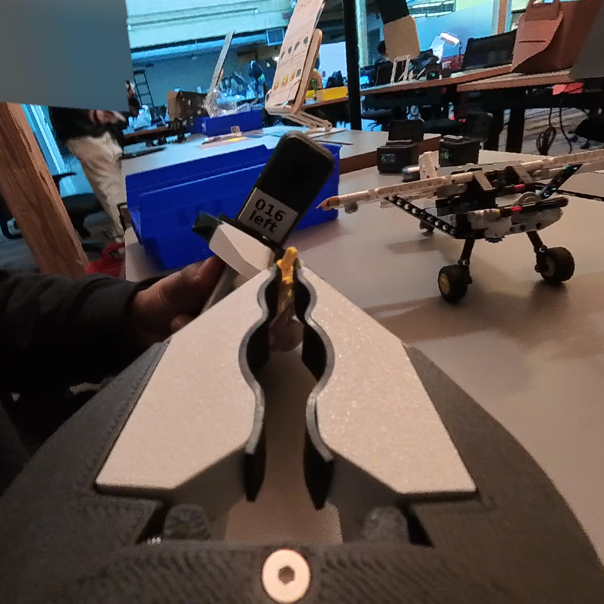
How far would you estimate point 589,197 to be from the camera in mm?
533

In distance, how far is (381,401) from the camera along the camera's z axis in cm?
8.0

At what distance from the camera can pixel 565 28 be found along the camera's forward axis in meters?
1.847

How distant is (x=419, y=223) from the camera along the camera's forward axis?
0.534 metres

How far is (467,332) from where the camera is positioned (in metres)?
0.308

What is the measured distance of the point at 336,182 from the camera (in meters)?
0.563

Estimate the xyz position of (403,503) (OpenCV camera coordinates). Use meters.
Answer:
(0.016, 0.032, 0.063)

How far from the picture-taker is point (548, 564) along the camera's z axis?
0.056 m

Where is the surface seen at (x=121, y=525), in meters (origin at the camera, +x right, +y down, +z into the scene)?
(-0.027, 0.034, 0.058)

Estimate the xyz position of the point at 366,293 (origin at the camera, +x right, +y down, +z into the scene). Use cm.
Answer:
(6.3, -0.7, 38.5)

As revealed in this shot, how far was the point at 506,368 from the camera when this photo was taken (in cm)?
26.7

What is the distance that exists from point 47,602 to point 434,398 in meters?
0.070

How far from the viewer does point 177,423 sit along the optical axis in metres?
0.074
